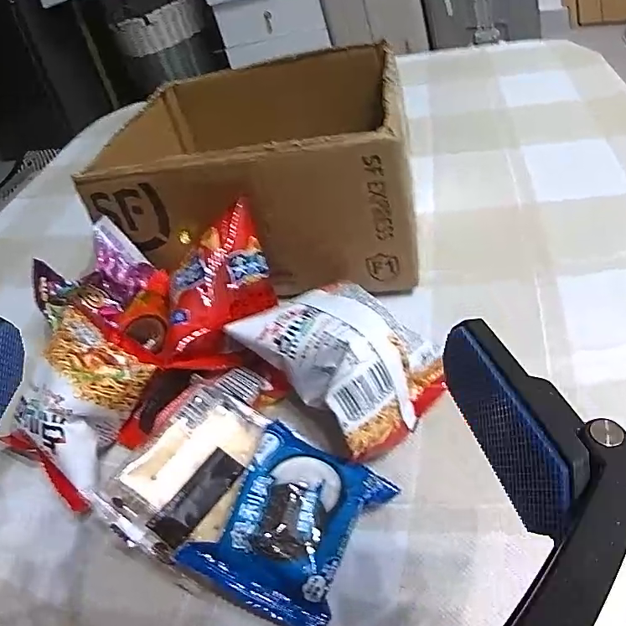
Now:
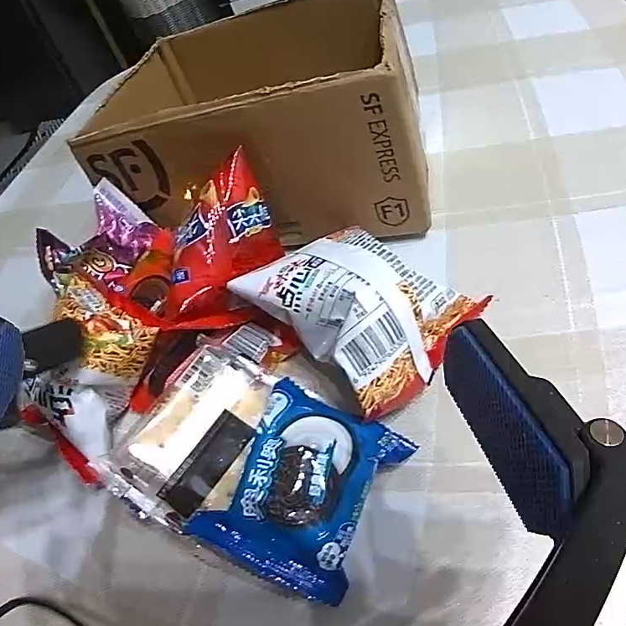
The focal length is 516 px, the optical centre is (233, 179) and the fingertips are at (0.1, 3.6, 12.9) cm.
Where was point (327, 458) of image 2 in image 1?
[316, 496]
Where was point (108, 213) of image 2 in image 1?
[106, 250]
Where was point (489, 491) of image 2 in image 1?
[464, 530]
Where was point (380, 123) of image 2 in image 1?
[378, 184]
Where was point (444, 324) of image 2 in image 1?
[428, 376]
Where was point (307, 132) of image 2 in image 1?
[308, 188]
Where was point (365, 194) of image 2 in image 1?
[359, 250]
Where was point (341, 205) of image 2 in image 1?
[335, 259]
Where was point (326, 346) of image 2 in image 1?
[318, 391]
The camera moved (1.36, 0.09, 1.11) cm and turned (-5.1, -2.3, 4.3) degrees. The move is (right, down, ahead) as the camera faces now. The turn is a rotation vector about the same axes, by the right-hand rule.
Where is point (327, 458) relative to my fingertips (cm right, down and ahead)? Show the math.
In image 1: (316, 496)
Lens distortion: too large to triangulate
Estimated depth ≈ 18.4 cm
Right of the camera ≈ 3.8 cm
Down from the camera ≈ 11.3 cm
From the fingertips = (right, down, depth) − fingertips = (3.8, 11.3, 18.4) − (0.1, 3.6, 12.9) = (3.7, 7.7, 5.5) cm
Between the fingers? no
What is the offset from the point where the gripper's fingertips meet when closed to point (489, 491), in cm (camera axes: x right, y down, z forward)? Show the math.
In image 1: (464, 530)
Lens distortion: too large to triangulate
Estimated depth ≈ 16.9 cm
Right of the camera ≈ 10.9 cm
Down from the camera ≈ 13.2 cm
From the fingertips = (right, down, depth) − fingertips = (10.9, 13.2, 16.9) − (0.1, 3.6, 12.9) = (10.8, 9.6, 4.0) cm
Between the fingers? no
